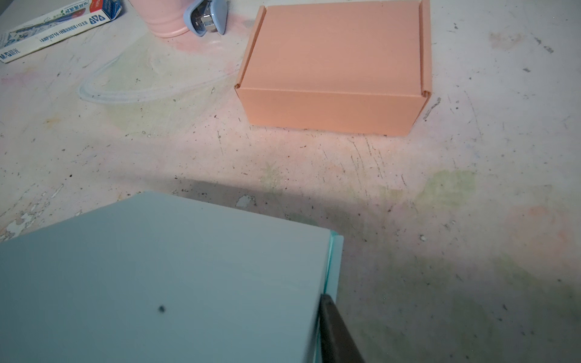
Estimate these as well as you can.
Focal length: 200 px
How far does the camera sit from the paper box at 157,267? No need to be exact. It's roughly 10 cm from the lens.
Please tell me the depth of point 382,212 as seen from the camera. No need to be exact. About 16 cm.
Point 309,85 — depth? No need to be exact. Point 309,85 sits about 16 cm away.
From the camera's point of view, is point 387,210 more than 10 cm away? Yes
